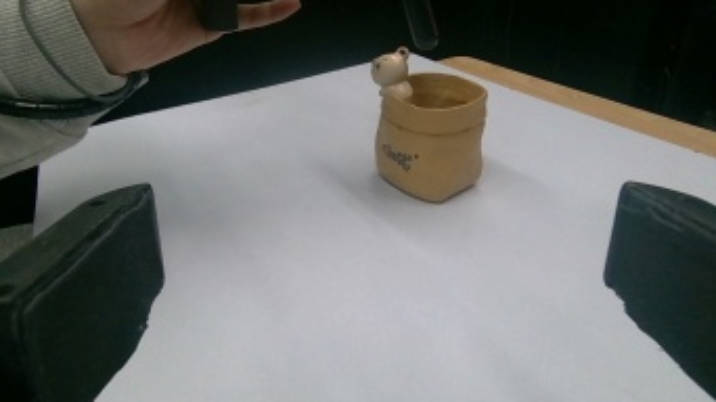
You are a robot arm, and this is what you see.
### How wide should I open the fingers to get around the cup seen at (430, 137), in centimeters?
approx. 7.8 centimeters

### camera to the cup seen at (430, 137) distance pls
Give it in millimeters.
approx. 317 millimeters

